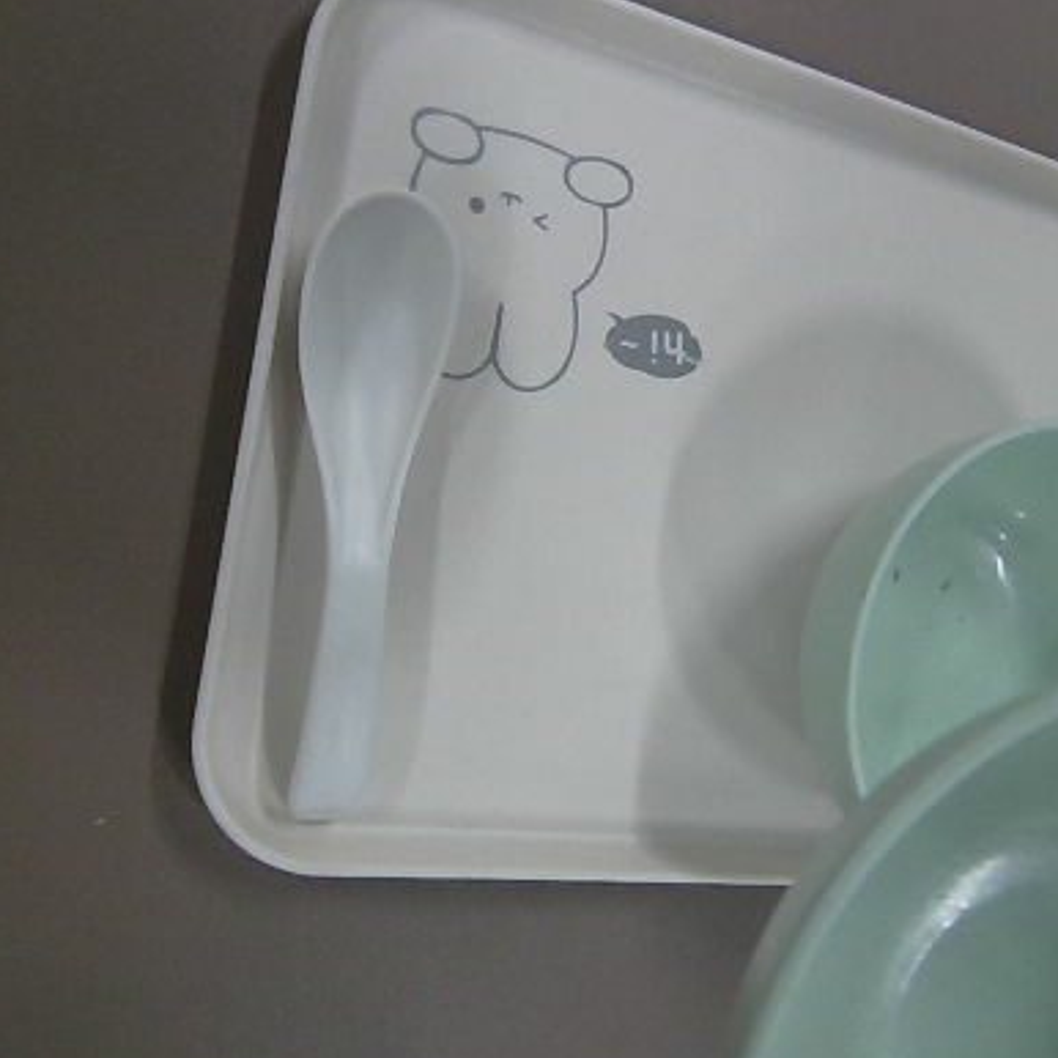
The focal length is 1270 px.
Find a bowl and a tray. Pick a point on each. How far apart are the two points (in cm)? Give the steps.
Bowl: pixel (1037, 555), depth ≈ 38.2 cm
Tray: pixel (763, 280), depth ≈ 35.3 cm
Gap across the image ≈ 11.4 cm
Depth gap = 38.2 - 35.3 = 2.9 cm
Total distance = sqrt(gap across the image^2 + depth gap^2) = sqrt(11.4^2 + 2.9^2) = 11.8 cm
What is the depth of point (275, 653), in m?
0.298
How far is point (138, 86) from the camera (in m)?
0.280
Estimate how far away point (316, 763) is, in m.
0.295
